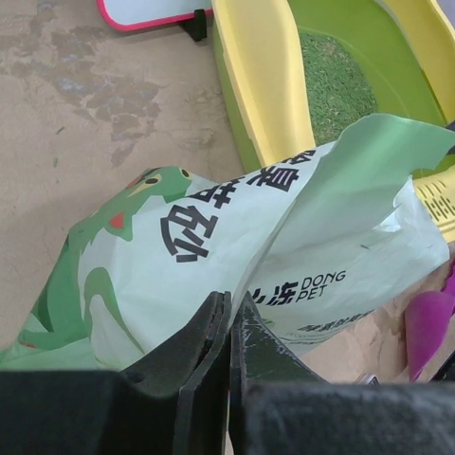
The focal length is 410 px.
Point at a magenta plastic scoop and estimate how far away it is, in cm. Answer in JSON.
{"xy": [432, 307], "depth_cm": 43.8}
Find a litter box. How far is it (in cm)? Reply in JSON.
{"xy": [396, 35], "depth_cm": 54.1}
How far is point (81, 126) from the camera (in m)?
0.390
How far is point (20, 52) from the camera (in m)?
0.393
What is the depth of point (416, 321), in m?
0.438
